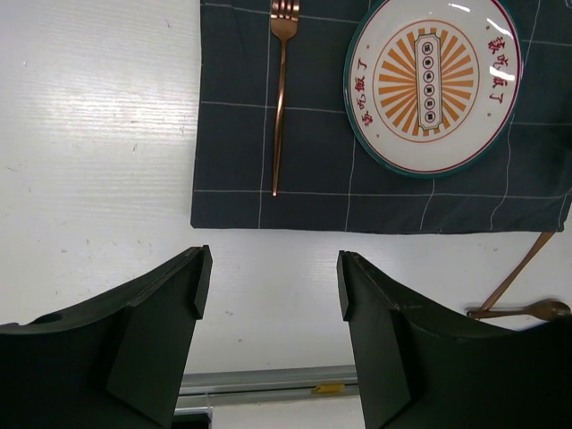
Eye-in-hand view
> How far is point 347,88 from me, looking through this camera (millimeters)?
357
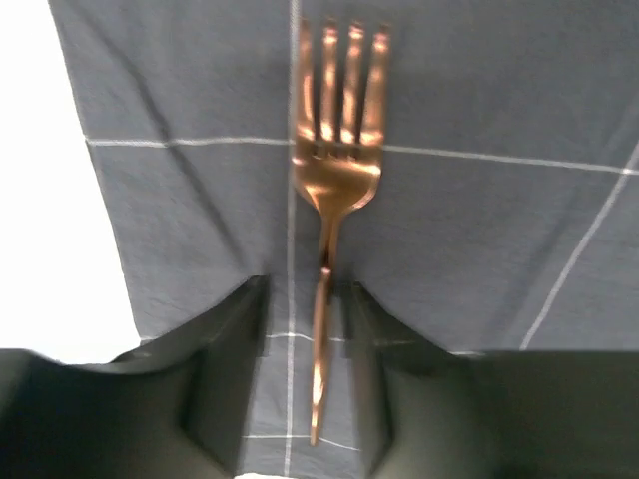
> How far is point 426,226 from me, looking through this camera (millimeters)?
131
